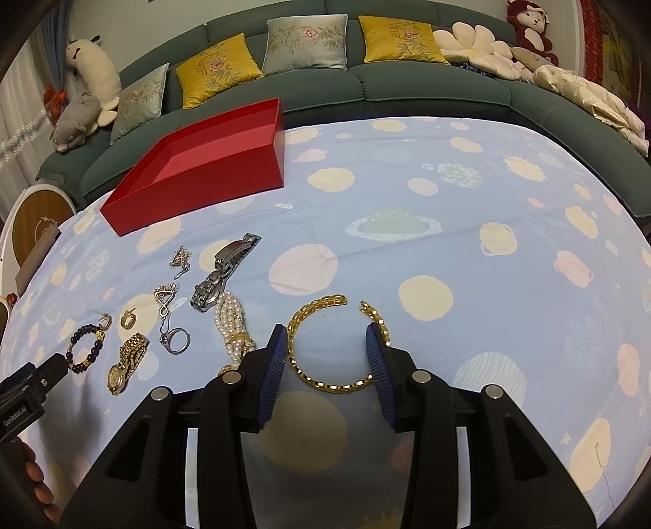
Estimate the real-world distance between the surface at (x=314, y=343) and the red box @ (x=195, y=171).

Roughly 198 millimetres

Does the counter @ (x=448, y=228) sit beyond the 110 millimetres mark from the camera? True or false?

True

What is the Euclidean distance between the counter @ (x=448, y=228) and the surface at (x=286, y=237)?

Roughly 129 millimetres

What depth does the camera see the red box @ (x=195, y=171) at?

Roughly 212 millimetres

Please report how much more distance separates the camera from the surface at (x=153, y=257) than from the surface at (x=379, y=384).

Roughly 114 millimetres

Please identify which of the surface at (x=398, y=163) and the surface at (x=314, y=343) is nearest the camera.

The surface at (x=314, y=343)

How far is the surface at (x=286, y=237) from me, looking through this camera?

Roughly 197 millimetres

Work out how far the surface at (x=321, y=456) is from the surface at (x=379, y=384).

Roughly 50 millimetres

